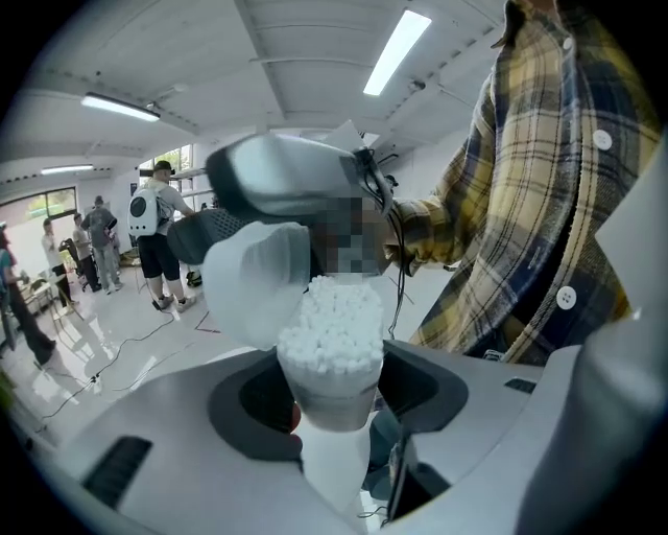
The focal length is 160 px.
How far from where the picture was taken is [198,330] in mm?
1152

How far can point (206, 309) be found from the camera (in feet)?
4.68

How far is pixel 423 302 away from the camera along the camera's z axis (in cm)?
179.3

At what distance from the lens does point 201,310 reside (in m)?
1.40

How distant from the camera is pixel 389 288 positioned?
2077 mm

